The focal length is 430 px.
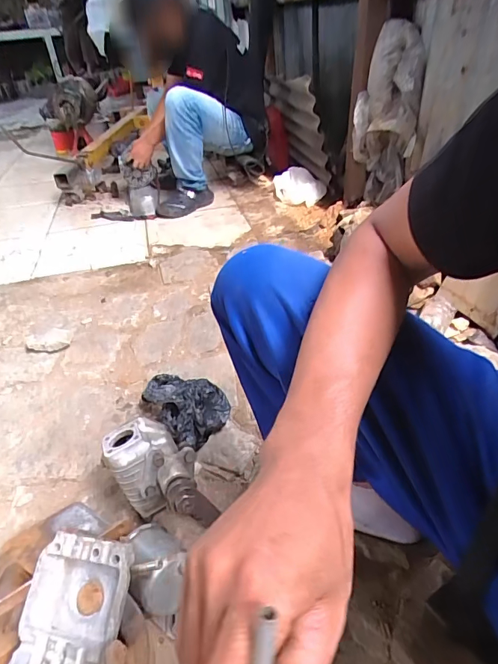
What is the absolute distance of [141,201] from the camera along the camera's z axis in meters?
1.802

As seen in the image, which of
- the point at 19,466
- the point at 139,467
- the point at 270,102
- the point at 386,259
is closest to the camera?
the point at 386,259

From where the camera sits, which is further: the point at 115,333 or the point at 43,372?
the point at 115,333

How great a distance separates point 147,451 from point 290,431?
0.463m

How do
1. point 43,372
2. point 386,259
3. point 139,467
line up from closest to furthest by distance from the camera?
point 386,259
point 139,467
point 43,372

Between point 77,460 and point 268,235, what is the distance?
106.7 centimetres

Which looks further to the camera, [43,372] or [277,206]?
[277,206]

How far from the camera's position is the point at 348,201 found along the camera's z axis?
1529mm

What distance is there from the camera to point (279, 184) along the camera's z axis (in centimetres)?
172.5

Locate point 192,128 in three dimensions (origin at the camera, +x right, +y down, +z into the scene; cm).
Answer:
(-21.2, -76.4, 159.5)

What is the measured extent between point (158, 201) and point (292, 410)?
5.541 feet

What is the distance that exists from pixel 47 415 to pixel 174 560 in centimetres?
49.5

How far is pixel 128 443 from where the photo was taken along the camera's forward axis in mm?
654

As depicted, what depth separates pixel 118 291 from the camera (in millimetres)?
1330

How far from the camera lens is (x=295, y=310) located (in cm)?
39.8

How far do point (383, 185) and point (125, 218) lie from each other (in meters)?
1.031

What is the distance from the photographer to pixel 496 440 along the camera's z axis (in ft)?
1.268

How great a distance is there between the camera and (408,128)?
1259 mm

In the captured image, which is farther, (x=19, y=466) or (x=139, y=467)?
(x=19, y=466)

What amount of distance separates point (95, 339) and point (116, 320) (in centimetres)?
11.3

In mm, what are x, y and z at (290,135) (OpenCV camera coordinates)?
(185, -875, 1898)

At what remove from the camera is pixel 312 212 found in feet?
5.468

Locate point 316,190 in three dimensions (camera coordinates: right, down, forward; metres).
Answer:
(0.283, -0.593, 1.781)
